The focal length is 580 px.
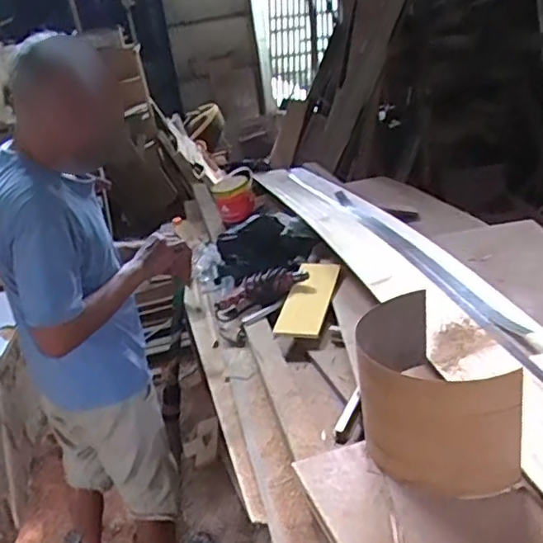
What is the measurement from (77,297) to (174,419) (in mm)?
798

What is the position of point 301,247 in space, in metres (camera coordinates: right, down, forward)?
(0.096, -0.078, 1.854)

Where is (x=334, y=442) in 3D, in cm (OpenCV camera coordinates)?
(12.5, 34.0, 115.2)

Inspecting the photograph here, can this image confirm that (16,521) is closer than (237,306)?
No

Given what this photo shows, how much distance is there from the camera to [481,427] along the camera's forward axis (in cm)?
88.0

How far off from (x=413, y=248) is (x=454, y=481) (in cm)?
81.3

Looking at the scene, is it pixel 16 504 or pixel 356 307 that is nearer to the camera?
pixel 356 307

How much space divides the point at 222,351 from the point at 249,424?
31.8 cm

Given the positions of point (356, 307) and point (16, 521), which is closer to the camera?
point (356, 307)

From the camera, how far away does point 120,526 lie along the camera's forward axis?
197.7cm

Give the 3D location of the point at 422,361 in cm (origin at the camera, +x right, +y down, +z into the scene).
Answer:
(31.0, 18.3, 118.9)

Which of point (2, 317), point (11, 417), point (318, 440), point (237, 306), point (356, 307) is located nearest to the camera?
point (318, 440)

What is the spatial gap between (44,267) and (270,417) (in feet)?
1.88

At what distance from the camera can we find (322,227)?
1.86m

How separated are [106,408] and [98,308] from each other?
0.986 ft

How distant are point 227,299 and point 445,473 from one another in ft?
2.83

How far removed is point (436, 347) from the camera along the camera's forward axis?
1224mm

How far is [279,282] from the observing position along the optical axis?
1.66m

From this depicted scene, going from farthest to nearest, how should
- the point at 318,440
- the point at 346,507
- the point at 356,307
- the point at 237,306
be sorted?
the point at 237,306
the point at 356,307
the point at 318,440
the point at 346,507

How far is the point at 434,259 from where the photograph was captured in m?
1.61

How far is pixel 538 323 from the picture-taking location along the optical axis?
1.27 m

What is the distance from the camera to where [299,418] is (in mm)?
1212

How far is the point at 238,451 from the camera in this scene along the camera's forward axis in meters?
1.23
